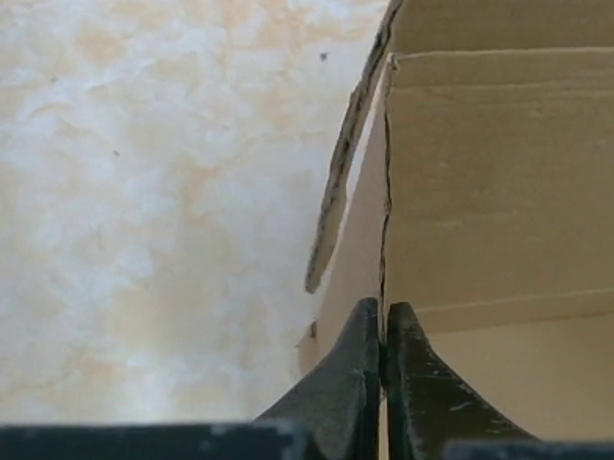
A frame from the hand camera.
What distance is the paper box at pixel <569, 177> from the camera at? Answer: 18.8 centimeters
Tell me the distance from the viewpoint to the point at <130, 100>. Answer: 37.7 centimeters
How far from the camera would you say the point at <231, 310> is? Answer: 34.6 centimeters
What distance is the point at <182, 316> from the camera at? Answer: 34.4 centimeters
